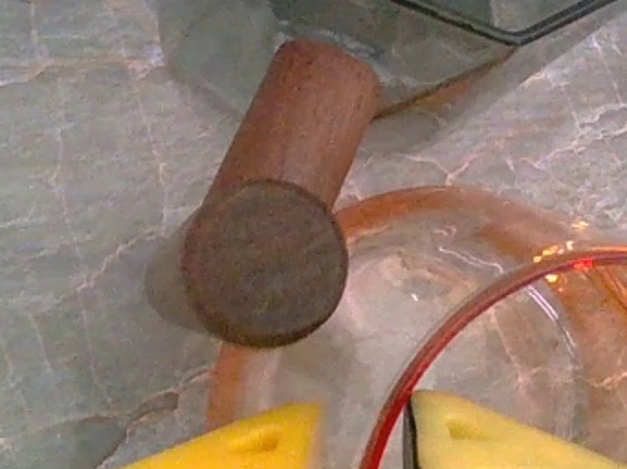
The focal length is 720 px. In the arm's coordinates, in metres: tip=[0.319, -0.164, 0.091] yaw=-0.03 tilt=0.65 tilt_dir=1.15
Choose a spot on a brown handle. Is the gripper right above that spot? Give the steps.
Brown handle: at (255, 268)
Spot straight below the gripper: (289, 363)
Offset right in the picture ≈ -0.017 m
Offset up in the picture ≈ 0.022 m
Picture right, in the arm's axes = (cos(yaw), sin(yaw)) = (cos(-0.03), sin(-0.03)) = (1.000, -0.030)
Picture up, in the arm's axes = (-sin(yaw), cos(yaw)) = (0.030, 1.000)
Move = offset right × picture right + offset up × picture up = -0.017 × (1.000, -0.030) + 0.022 × (0.030, 1.000) = (-0.016, 0.023) m
Target = tip + move = (0.319, -0.164) + (-0.016, 0.023) = (0.303, -0.141) m
Distance to move = √((-0.016)² + 0.023²) = 0.028 m
Lined up (within 0.02 m)? 0.028 ≥ 0.02, so no
